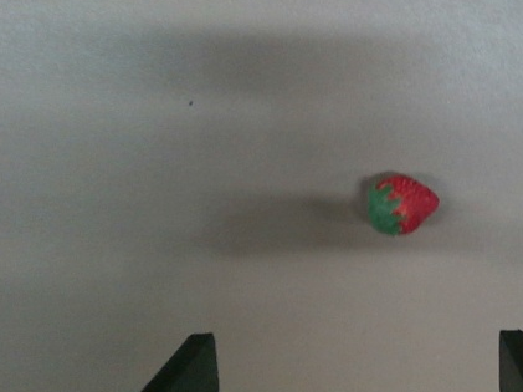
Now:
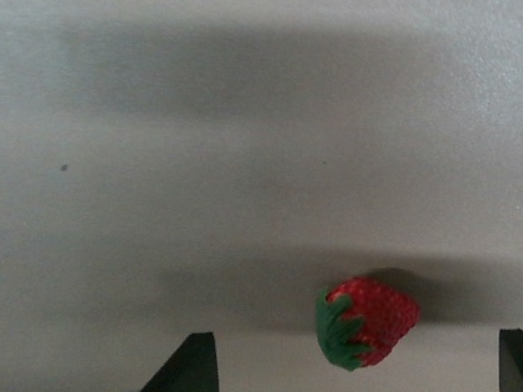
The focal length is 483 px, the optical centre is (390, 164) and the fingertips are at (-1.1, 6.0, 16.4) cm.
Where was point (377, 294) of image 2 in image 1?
[411, 186]
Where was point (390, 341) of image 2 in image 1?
[421, 216]
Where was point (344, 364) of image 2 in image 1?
[389, 229]
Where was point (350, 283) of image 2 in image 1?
[391, 180]
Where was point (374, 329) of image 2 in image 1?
[409, 207]
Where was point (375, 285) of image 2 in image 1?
[409, 179]
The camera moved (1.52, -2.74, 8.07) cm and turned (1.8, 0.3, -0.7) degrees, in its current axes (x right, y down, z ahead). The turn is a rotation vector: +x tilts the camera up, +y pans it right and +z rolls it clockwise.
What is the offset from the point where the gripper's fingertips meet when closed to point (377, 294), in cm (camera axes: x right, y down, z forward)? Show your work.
Same point in image 1: (411, 186)
Lens distortion: small
Without the rotation = (411, 186) rotated by (-1.8, -0.3, 0.7) degrees = (408, 201)
Parallax in y = 201 - 294 = -93 px
Pixels from centre = 201 - 164 = 37 px
Depth = (focal length * move down - pixels from centre * move ahead) / parallax = (483 * (-2.74) - 37 * 8.07) / (-93) = (-1323.42 - 298.59) / (-93) = -1622.01 / (-93) = 17.4 cm
Right of the camera = (x - centre x) * depth / focal length = (377 - 390) * 17.4 / 483 = -0.5 cm
Down from the camera = (y - centre y) * depth / focal length = (294 - 164) * 17.4 / 483 = 4.7 cm
Offset = (right, down, depth) - fingertips = (-0.5, 4.7, 17.4) - (-1.1, 6.0, 16.4) = (0.6, -1.3, 1.0) cm
Is that point where the fingertips would close? maybe
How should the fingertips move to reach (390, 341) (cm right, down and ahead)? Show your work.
Same point in image 1: (421, 216)
Lens distortion: small
Without the rotation = (421, 216) rotated by (-1.8, -0.3, 0.7) degrees = (418, 232)
Parallax in y = 232 - 341 = -109 px
Pixels from centre = 232 - 164 = 68 px
Depth = (focal length * move down - pixels from centre * move ahead) / parallax = (483 * (-2.74) - 68 * 8.07) / (-109) = (-1323.42 - 548.76) / (-109) = -1872.18 / (-109) = 17.2 cm
Right of the camera = (x - centre x) * depth / focal length = (390 - 390) * 17.2 / 483 = 0.0 cm
Down from the camera = (y - centre y) * depth / focal length = (341 - 164) * 17.2 / 483 = 6.3 cm
Offset = (right, down, depth) - fingertips = (0.0, 6.3, 17.2) - (-1.1, 6.0, 16.4) = (1.1, 0.3, 0.8) cm
Is that point where the fingertips would close? maybe
